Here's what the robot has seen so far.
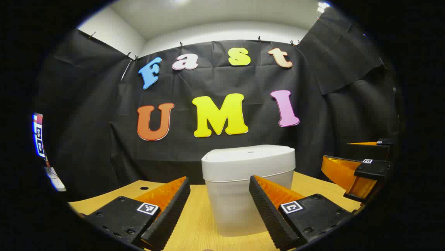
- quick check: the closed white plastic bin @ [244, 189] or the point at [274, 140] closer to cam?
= closed white plastic bin @ [244, 189]
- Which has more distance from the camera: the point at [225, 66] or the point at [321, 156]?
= point at [225, 66]
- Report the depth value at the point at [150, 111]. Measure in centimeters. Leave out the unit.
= 73.5
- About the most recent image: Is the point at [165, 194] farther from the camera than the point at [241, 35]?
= No.
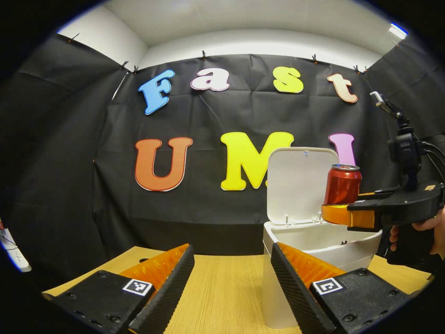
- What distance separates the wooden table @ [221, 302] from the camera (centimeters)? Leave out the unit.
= 29.7
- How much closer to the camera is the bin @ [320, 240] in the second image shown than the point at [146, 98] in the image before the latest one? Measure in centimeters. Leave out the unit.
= 46.6
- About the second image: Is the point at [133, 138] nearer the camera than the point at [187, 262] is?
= No.
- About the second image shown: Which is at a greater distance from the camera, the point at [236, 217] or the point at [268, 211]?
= point at [236, 217]
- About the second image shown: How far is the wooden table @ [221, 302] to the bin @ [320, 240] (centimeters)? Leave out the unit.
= 32.2
